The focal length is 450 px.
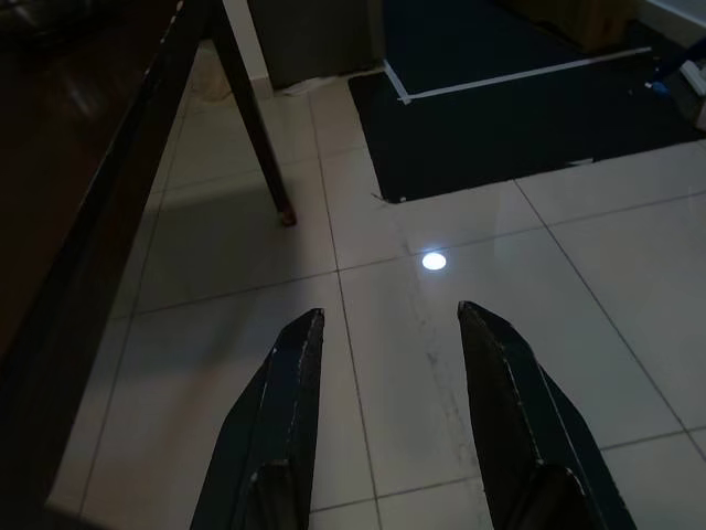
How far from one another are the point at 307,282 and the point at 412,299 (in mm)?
274

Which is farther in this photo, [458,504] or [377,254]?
[377,254]

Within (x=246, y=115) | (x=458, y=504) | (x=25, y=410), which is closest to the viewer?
(x=25, y=410)

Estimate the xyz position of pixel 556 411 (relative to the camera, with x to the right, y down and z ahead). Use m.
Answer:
(0.032, 0.024, 0.072)

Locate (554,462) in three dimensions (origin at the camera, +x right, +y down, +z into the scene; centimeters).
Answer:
(2.9, 2.9, 6.6)

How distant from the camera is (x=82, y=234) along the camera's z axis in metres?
0.297

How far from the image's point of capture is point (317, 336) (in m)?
0.107

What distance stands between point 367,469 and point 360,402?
0.426 ft

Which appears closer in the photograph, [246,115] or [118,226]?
[118,226]

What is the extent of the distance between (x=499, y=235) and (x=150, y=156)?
0.905 m

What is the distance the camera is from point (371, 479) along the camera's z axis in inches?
31.80

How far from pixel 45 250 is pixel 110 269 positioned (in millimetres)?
65

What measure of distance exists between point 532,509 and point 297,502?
0.040 m

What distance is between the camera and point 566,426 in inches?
2.79

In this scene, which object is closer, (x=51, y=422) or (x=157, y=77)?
(x=51, y=422)

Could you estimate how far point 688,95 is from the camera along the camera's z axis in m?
1.378

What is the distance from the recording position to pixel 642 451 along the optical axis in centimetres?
76.3

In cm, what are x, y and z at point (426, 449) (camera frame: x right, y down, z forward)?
(12.5, 33.9, 82.4)

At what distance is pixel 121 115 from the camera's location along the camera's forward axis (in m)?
0.379

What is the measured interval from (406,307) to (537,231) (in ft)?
1.300

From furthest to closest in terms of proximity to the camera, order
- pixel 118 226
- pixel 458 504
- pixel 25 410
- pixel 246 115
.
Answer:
pixel 246 115
pixel 458 504
pixel 118 226
pixel 25 410

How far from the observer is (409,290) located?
3.507 ft

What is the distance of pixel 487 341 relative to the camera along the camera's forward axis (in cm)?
8.9
